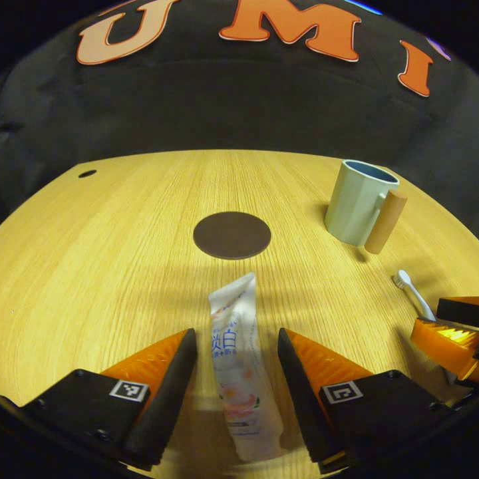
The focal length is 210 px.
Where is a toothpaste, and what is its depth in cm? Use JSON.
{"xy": [235, 358], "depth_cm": 12.6}
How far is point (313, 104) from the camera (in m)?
0.470
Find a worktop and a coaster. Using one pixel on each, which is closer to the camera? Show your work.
Worktop: at (78, 265), depth ≈ 20.5 cm
Coaster: at (233, 235), depth ≈ 25.9 cm
Depths: 20.5 < 25.9
Answer: worktop
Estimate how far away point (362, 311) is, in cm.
17.5
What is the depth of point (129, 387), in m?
0.062
